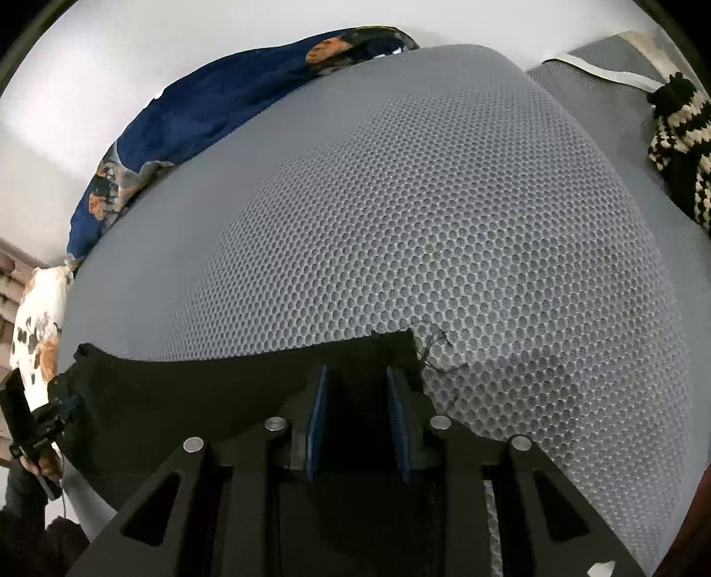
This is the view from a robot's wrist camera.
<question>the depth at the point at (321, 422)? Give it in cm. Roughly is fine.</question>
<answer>That's 9cm.</answer>
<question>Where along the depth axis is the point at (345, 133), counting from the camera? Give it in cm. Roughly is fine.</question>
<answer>Somewhere near 19cm.</answer>
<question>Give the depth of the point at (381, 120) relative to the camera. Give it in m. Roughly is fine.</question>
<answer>It's roughly 0.18m from the lens.</answer>
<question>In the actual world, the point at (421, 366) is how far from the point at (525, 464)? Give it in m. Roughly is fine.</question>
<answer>Estimated: 0.06m.</answer>
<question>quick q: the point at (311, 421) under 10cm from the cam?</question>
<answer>Yes</answer>
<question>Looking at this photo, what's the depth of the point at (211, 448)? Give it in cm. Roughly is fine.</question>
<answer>Around 7cm.</answer>
